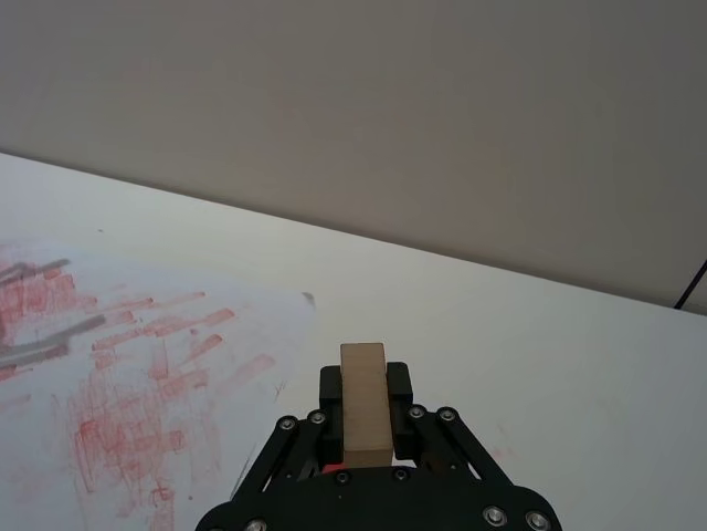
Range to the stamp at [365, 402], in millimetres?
About 154 mm

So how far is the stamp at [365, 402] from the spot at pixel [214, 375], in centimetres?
About 16.3 cm

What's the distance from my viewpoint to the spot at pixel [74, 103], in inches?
About 17.4 in

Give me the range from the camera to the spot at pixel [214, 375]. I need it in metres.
About 0.285 m

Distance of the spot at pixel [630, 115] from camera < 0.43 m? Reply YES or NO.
YES

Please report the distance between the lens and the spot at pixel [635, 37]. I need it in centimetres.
About 27.1 cm

